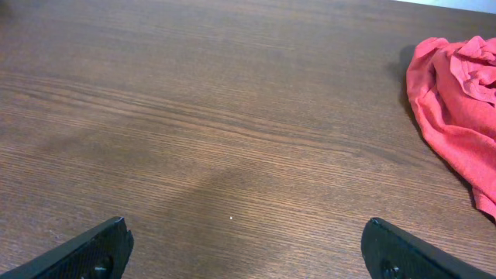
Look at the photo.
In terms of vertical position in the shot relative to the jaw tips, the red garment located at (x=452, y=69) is further up.
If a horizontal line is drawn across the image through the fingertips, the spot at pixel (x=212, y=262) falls below it.
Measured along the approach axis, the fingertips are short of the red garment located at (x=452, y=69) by 206 mm.
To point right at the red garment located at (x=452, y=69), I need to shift 222 mm right and 28 mm up.
